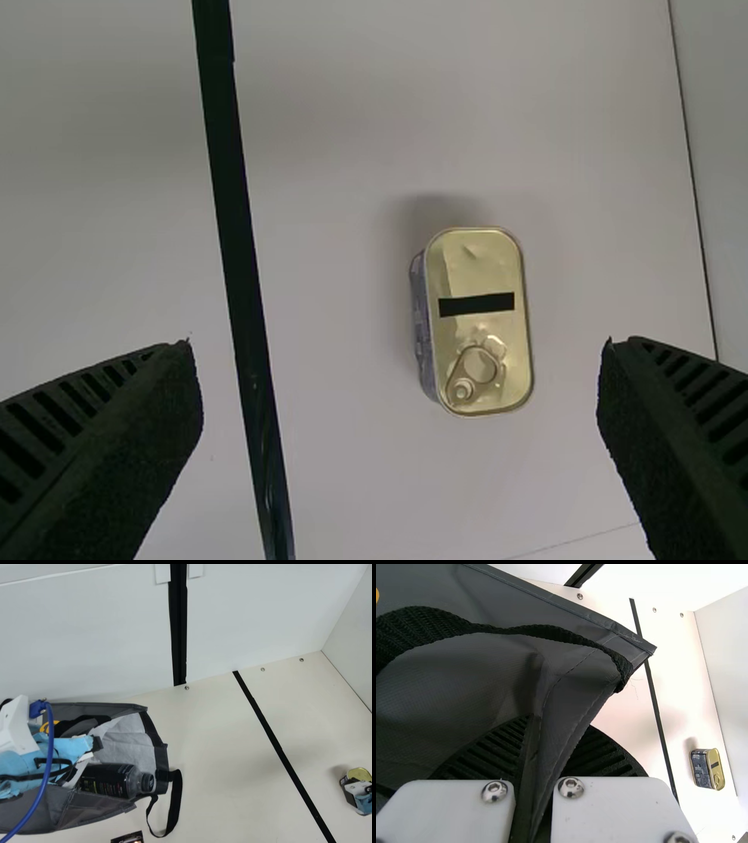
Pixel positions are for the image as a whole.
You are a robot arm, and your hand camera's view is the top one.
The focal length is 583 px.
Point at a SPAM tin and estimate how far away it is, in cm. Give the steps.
Location: (478, 282)
Endpoints: (460, 229), (479, 413)
Size in pixels = √((479 - 460)² + (413 - 229)²) = 185 px
Actual size ≈ 9.9 cm
Distance = focal length × actual size / size in pixels = 583 × 9.9 / 185 = 31.2 cm
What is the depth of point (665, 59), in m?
0.412
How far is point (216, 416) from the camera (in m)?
0.315
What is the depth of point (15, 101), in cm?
29.6
